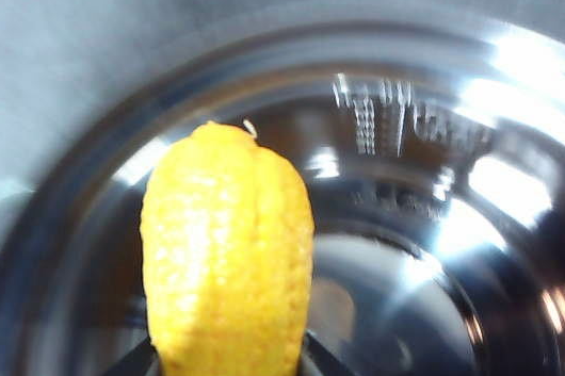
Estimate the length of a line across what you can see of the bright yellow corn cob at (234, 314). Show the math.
Real size ≈ 3.6 cm
Edge pixels: (148, 314), (305, 314)
Apparent size = 305 − 148 = 157 px
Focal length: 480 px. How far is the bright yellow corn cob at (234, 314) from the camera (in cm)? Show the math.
Depth = focal length × real size / apparent size = 480 × 3.6 / 157 = 11.0 cm
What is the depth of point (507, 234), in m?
0.218
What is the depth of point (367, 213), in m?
0.249
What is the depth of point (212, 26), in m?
0.334
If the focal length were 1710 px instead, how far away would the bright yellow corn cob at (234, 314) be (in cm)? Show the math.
Depth = focal length × real size / apparent size = 1710 × 3.6 / 157 = 39.2 cm
